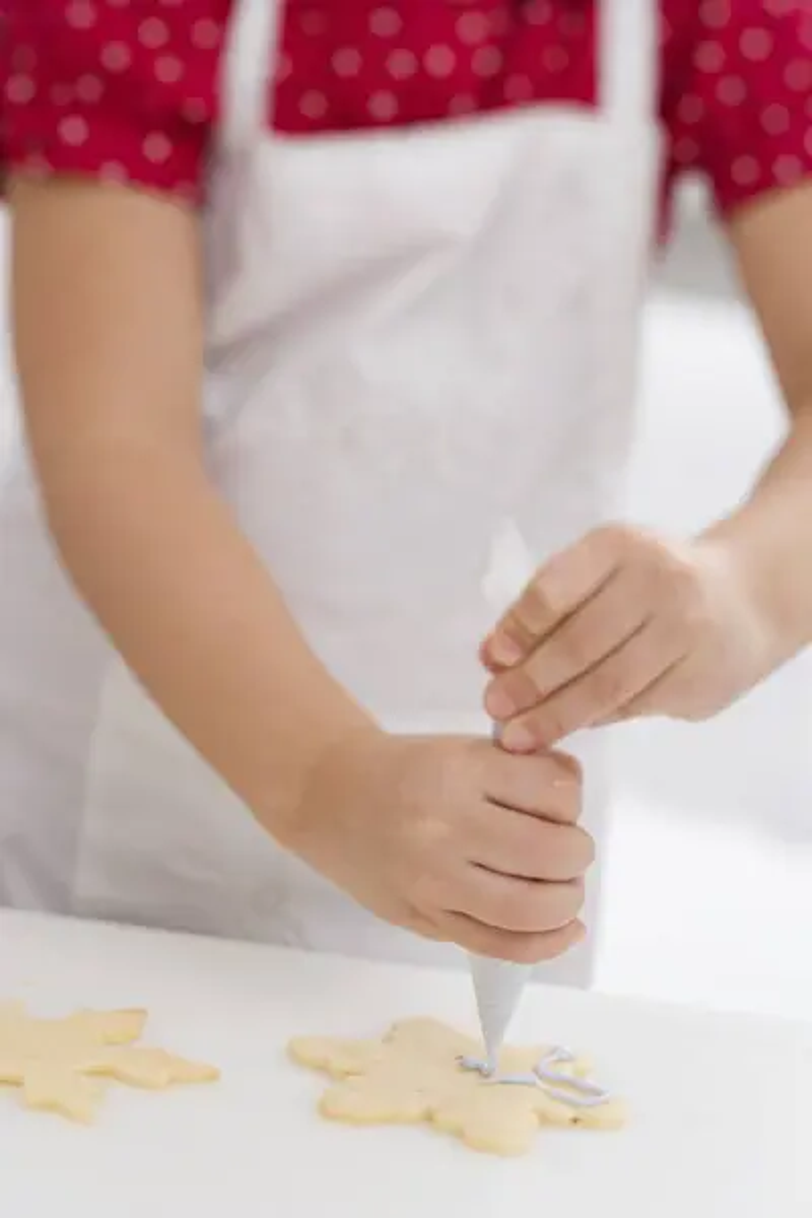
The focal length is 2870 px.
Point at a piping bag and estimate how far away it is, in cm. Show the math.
Position in the image: (502, 973)
Opposite edges: (494, 1070), (506, 530)
Apparent size = √((506 − 494)² + (1070 − 530)²) = 540 px
Real size ≈ 15.6 cm
Depth = focal length × real size / apparent size = 2870 × 15.6 / 540 = 82.9 cm
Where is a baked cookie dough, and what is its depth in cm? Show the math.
Position in the image: (455, 1085)
Opposite edges: (293, 1056), (622, 1109)
Apparent size = √((622 − 293)² + (1109 − 1056)²) = 333 px
Real size ≈ 9.5 cm
Depth = focal length × real size / apparent size = 2870 × 9.5 / 333 = 81.9 cm
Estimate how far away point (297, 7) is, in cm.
100.9
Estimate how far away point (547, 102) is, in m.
1.022
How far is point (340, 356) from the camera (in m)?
1.009
